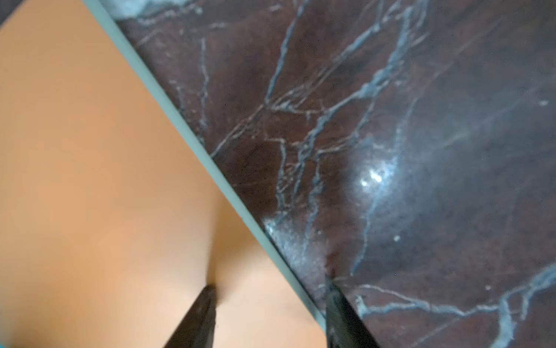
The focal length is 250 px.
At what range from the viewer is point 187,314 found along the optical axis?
0.264 feet

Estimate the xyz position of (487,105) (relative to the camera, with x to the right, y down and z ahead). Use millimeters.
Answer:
(57, -18, 68)

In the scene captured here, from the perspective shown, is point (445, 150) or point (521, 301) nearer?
point (445, 150)

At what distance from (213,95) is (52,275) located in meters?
0.100

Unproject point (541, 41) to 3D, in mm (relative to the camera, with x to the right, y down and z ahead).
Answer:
(64, -30, 61)

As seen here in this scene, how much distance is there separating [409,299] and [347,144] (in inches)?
2.61

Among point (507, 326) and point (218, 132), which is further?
point (507, 326)

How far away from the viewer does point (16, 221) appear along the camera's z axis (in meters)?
0.091

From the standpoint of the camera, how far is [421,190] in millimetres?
81

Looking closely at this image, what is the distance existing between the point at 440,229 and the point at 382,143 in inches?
1.45

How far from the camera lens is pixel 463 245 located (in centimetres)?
8.9

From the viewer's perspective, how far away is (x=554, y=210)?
0.082m

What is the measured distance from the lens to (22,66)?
65mm

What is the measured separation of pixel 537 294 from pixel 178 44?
145mm

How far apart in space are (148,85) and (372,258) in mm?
90

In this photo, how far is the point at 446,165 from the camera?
0.251ft

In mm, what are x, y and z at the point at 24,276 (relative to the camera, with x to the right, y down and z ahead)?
(-105, 39, 102)

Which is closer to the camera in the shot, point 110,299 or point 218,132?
point 218,132

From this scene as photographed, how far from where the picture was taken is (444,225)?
3.38 inches

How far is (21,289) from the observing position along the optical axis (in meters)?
0.106

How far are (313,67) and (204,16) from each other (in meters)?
0.031
